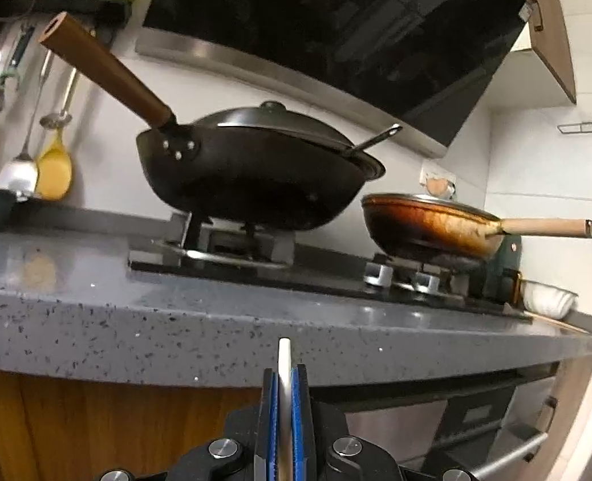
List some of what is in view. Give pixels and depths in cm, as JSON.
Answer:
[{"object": "black wok", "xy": [258, 179], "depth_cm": 40.3}, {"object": "brown pan", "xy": [429, 227], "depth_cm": 58.7}]

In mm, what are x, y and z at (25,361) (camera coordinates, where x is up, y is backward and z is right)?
(-56, -132, -139)

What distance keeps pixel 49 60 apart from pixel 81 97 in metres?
0.12

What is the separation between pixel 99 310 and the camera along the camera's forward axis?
15.1 cm

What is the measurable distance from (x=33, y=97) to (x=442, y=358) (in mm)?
824

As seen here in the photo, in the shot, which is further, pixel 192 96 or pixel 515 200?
pixel 515 200

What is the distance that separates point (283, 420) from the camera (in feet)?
0.31

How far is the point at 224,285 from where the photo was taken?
27.2 cm

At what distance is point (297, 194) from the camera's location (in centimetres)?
43.5

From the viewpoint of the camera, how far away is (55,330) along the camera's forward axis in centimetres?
14.1

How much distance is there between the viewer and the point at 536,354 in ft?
1.24

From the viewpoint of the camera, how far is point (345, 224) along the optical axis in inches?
36.32

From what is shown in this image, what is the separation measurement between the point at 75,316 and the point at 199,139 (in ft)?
0.89

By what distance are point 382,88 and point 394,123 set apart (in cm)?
11.6

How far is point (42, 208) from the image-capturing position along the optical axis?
1.904 ft

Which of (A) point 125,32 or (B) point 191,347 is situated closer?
(B) point 191,347

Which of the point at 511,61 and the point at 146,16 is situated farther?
the point at 511,61

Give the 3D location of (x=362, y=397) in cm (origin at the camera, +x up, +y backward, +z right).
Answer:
(-14.2, -29.5, 6.2)
